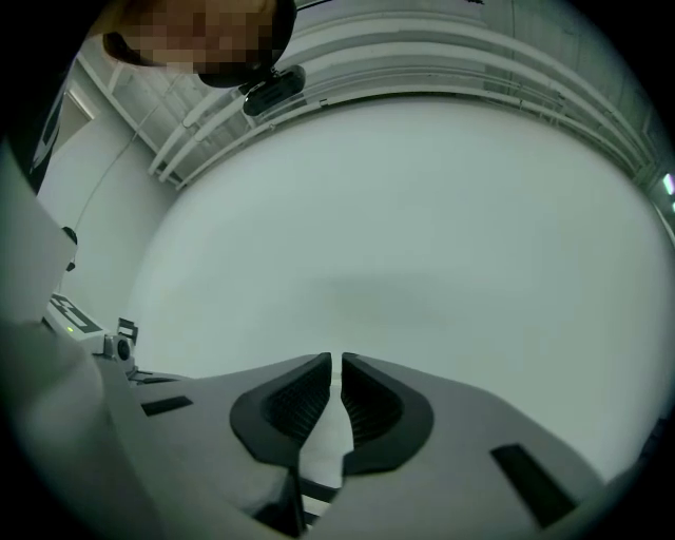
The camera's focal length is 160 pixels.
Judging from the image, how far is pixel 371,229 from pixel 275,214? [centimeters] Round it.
About 26 cm apart.
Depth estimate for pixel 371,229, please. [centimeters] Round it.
Maybe 28 cm.
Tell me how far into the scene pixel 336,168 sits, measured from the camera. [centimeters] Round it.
Roughly 41 cm from the viewpoint.
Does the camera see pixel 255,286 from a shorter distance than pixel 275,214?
Yes.
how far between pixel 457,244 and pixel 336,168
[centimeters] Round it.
37 cm
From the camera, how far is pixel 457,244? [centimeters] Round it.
Roughly 23 cm.
